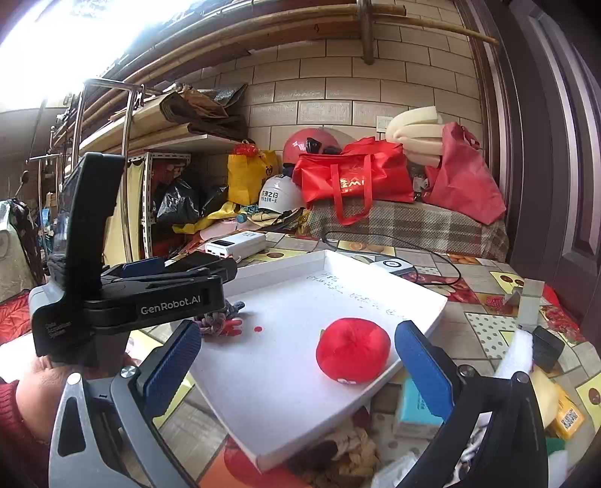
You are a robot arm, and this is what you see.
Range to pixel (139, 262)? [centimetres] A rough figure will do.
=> Close to 19 centimetres.
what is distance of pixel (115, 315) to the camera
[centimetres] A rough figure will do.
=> The camera is 8 centimetres from pixel (115, 315).
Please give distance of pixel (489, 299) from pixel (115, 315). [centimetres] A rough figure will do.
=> Looks like 53 centimetres.
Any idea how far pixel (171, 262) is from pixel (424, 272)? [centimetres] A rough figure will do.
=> Around 55 centimetres.
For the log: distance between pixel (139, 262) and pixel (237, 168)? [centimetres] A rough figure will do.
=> approx 77 centimetres
